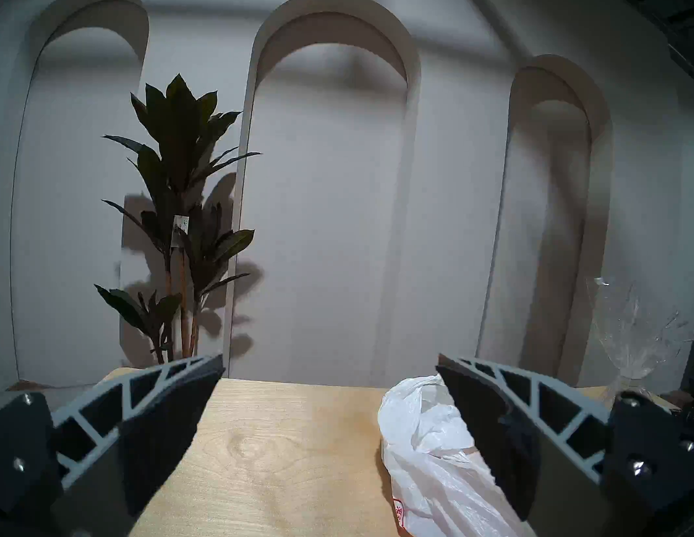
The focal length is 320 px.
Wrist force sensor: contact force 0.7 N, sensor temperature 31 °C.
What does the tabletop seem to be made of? Light-coloured wood.
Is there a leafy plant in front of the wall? Yes, there is.
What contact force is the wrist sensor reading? 0.7 N.
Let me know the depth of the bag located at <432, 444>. 0.41 metres.
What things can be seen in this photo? A white plastic bag on a table, a leafy plant, a pale wall with arched recesses, some clear plastic wrapping and two gripper fingers.
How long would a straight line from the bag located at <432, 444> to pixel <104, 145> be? 1.90 metres.
